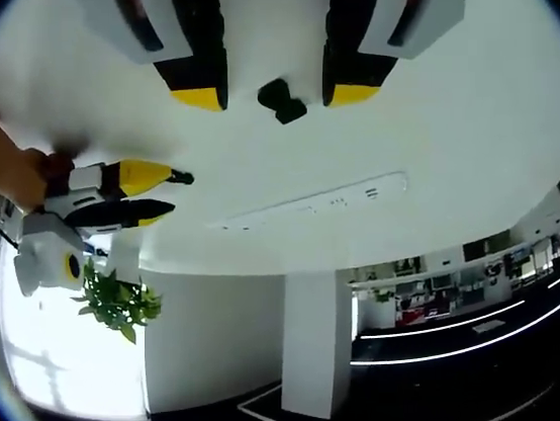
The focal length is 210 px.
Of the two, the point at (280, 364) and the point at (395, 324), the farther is the point at (395, 324).
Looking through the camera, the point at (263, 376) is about 7.7 feet away.
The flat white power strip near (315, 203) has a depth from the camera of 0.9 feet.
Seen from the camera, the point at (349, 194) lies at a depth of 0.8 feet.
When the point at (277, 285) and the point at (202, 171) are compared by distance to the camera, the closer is the point at (202, 171).
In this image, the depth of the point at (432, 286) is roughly 8.2 feet.
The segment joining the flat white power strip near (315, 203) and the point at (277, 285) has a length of 10.1 feet.
